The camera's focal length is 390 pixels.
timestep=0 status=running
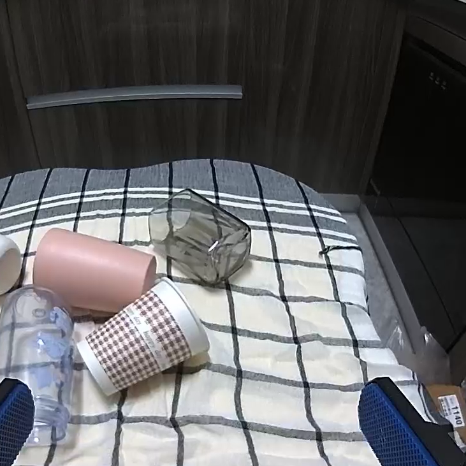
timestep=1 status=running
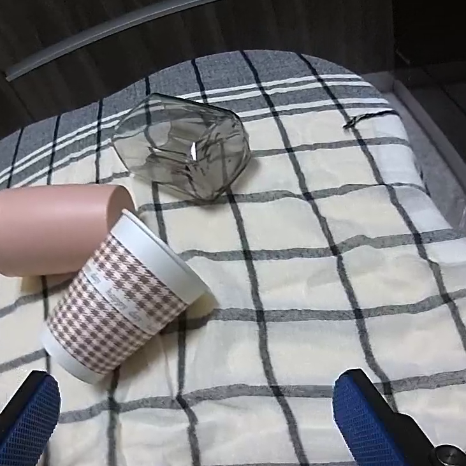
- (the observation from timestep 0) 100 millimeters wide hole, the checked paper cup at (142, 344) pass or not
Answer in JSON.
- {"result": true}
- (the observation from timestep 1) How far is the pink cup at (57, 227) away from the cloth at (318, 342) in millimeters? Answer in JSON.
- {"result_mm": 185}
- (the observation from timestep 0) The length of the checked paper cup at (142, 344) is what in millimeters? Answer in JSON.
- {"result_mm": 94}
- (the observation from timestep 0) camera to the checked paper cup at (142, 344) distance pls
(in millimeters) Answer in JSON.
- {"result_mm": 294}
